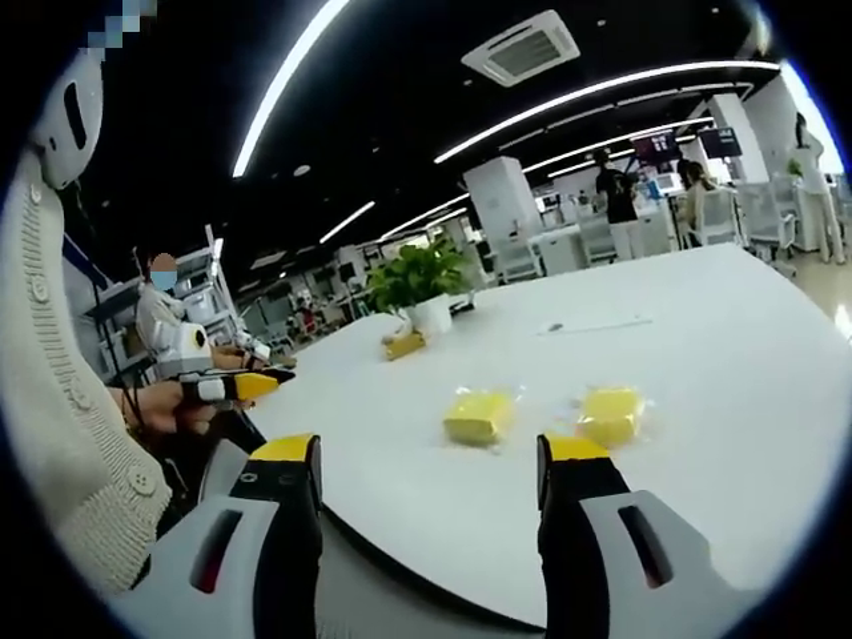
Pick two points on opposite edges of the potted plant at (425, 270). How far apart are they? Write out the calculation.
True size ≈ 27.3 cm
Opposite edges: (404, 311), (441, 242)
Size in the image = √((441 - 404)² + (311 - 242)²) = 78 px
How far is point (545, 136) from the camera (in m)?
4.618
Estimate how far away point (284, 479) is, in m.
0.074
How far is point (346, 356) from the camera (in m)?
1.175
